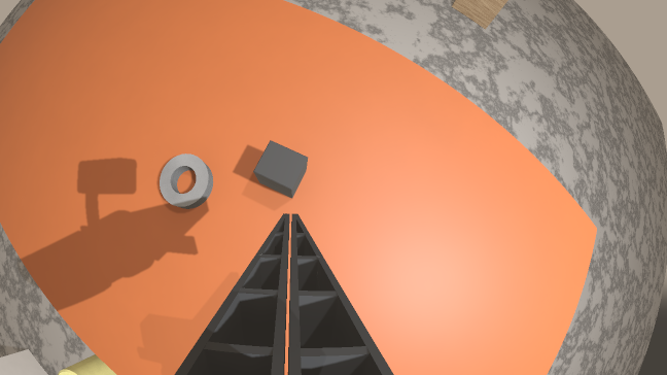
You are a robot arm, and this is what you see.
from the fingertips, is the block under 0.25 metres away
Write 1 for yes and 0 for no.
1
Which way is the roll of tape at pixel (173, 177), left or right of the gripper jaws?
Left.
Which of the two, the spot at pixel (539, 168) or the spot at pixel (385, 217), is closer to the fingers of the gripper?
The spot at pixel (385, 217).
